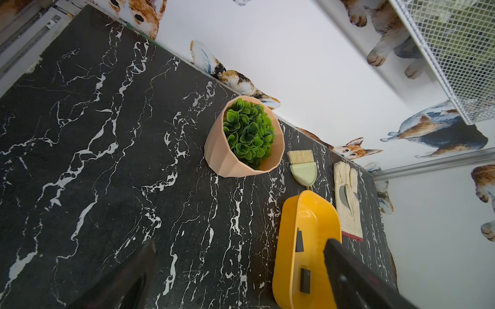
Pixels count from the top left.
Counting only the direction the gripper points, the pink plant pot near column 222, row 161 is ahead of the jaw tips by 19.5 cm.
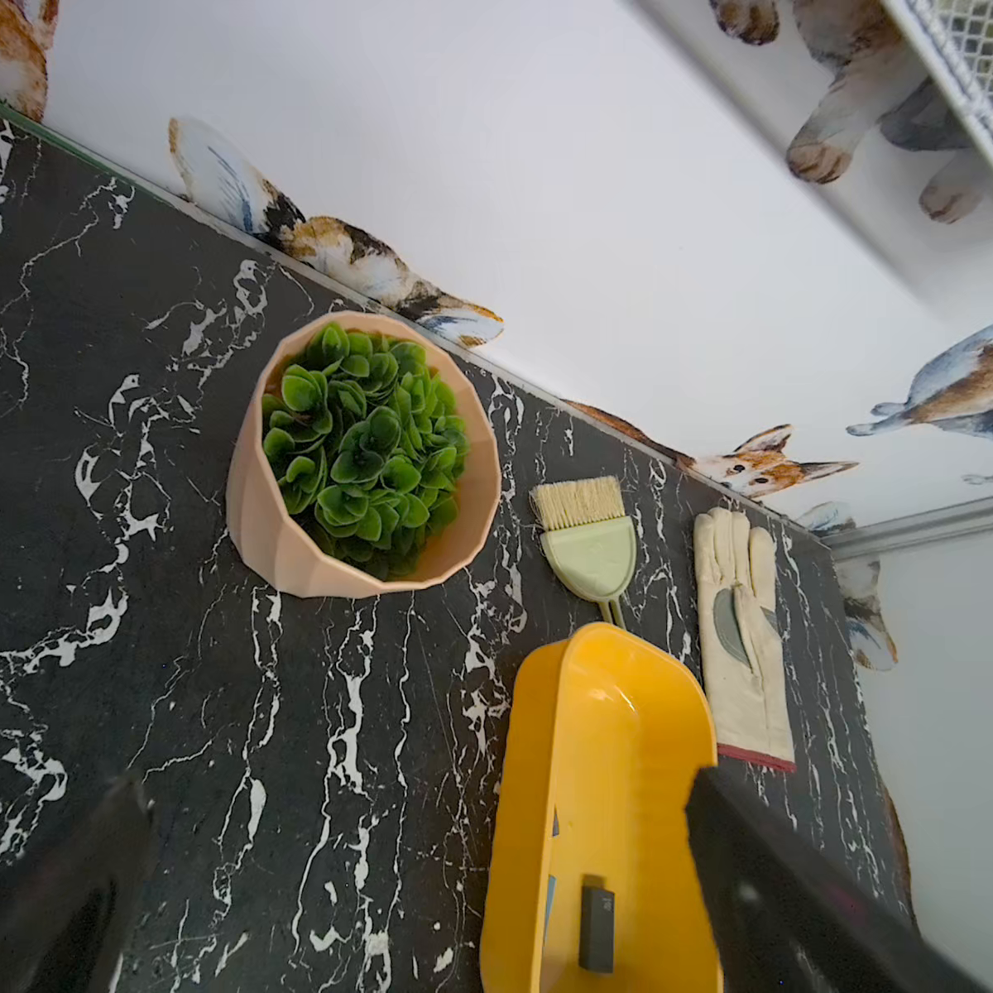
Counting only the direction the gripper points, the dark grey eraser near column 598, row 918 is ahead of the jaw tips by 15.0 cm.
